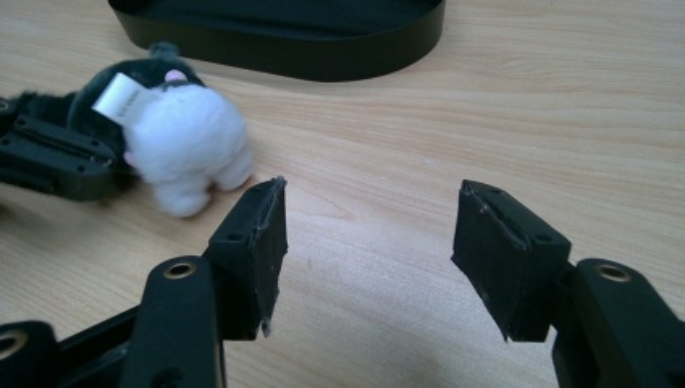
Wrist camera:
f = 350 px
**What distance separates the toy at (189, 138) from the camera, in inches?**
Around 5.8 inches

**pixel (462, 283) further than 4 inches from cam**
Yes

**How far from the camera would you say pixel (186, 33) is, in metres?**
Around 0.258 metres

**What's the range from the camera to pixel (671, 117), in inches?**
Around 7.4 inches

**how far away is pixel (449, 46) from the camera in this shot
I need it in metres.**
Around 0.253 metres

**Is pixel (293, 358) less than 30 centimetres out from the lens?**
Yes

